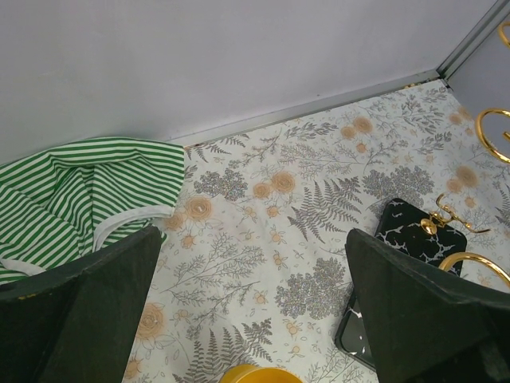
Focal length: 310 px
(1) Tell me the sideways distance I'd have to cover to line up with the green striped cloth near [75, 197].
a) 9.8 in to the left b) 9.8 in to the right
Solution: a
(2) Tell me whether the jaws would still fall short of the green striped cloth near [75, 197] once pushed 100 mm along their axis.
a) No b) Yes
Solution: b
